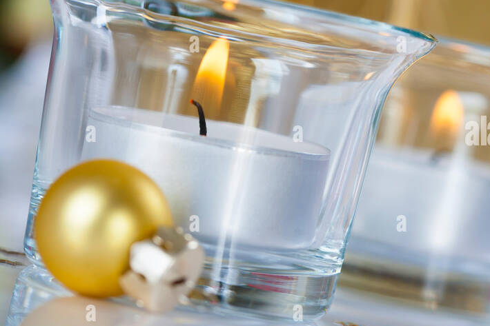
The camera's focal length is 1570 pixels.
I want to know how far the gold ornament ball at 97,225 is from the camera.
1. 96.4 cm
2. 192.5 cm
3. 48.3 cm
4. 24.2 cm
4

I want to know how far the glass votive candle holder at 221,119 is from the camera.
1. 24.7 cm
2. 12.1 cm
1

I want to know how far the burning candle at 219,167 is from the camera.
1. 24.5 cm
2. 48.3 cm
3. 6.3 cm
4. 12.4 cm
1

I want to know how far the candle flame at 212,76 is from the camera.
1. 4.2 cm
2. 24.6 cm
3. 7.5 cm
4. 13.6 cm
2

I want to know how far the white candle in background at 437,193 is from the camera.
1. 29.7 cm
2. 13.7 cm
1

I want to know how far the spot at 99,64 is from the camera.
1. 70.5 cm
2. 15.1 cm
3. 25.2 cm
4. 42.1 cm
3

